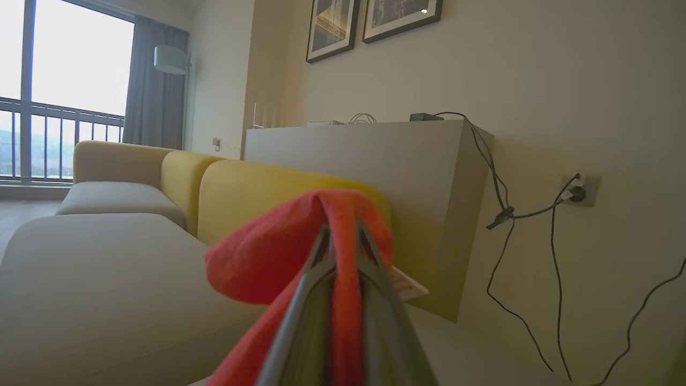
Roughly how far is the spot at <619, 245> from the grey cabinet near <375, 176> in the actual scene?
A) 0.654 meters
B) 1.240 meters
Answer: A
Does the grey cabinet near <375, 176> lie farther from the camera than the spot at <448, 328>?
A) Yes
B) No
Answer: A
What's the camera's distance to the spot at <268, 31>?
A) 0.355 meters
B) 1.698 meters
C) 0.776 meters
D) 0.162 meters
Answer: B
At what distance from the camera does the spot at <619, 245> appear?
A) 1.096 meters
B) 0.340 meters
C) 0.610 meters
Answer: C
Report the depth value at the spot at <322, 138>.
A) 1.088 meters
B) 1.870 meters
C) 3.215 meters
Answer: A
